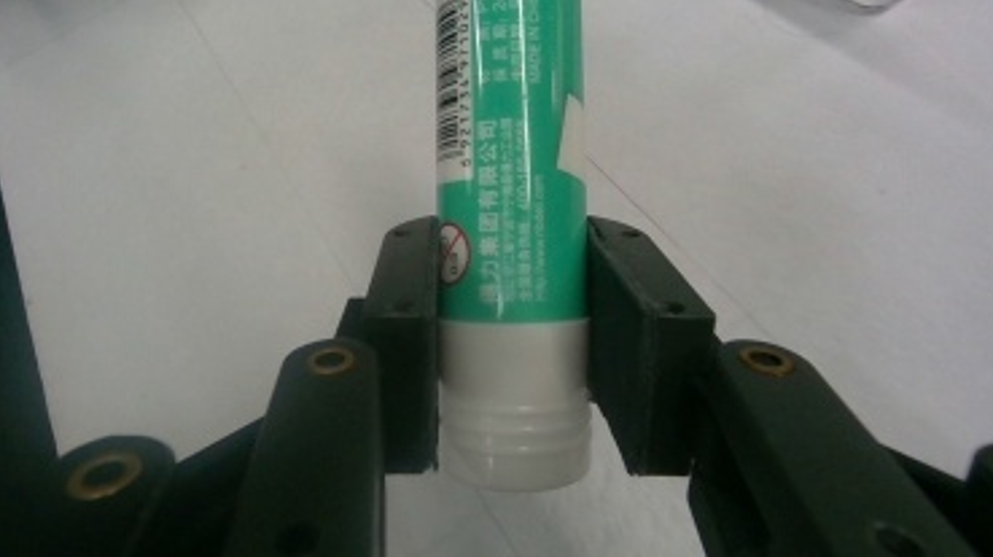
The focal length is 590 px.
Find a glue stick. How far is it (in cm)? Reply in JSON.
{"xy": [509, 41], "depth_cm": 8.5}
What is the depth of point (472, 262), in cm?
8.7
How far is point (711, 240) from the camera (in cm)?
18.4
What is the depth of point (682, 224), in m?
0.189
